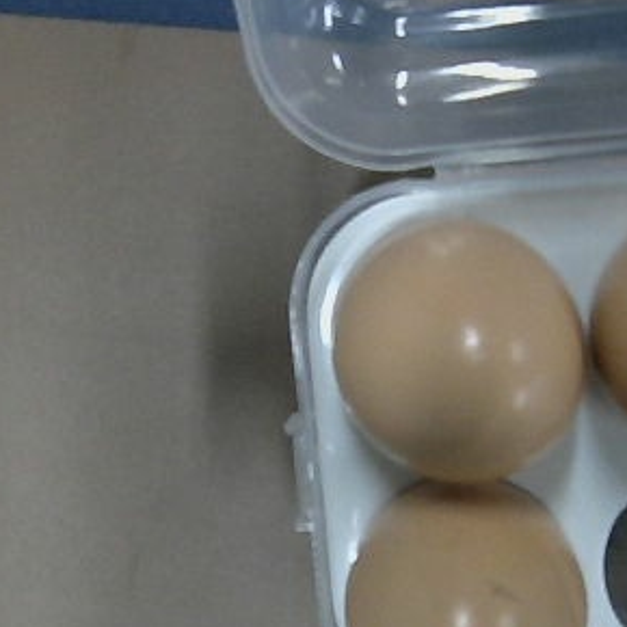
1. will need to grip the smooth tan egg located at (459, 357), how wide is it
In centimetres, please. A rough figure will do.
4 cm.
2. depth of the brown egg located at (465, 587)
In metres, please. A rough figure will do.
0.16 m.
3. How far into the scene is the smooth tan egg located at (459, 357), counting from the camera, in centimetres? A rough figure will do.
15 cm.
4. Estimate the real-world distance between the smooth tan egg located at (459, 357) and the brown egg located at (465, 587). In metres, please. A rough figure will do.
0.04 m.
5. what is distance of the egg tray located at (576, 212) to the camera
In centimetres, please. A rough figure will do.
17 cm.
